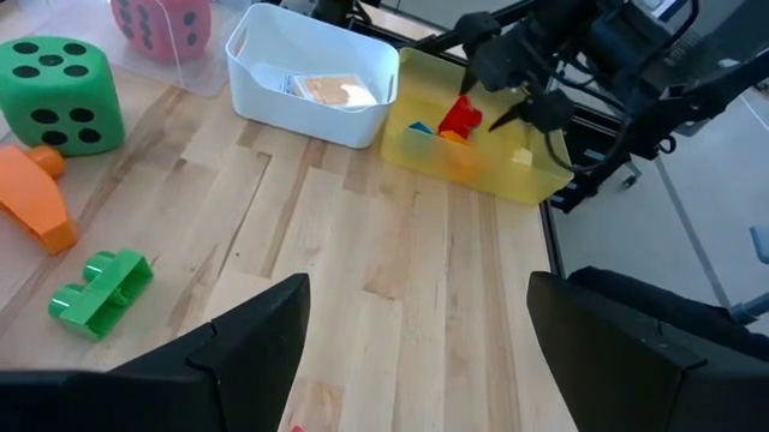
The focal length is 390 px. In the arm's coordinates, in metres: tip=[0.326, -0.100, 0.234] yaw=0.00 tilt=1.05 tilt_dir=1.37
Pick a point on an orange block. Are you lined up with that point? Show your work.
Orange block: pixel (30, 168)
Spot straight below the gripper: below the picture
Gap right in the picture ≈ -0.251 m
Gap up in the picture ≈ 0.179 m
Picture right, in the arm's axes = (cos(yaw), sin(yaw)) = (cos(0.00), sin(0.00)) = (1.000, 0.000)
Picture up, in the arm's axes = (-sin(yaw), cos(yaw)) = (0.000, 1.000)
Move = gap right × picture right + gap up × picture up = -0.251 × (1.000, 0.000) + 0.179 × (0.000, 1.000) = (-0.251, 0.179) m
Goal = tip + move = (0.326, -0.100) + (-0.251, 0.179) = (0.075, 0.079) m
Length of the move = √((-0.251)² + 0.179²) = 0.308 m
Lined up (within 0.02 m)? 0.308 ≥ 0.02, so no
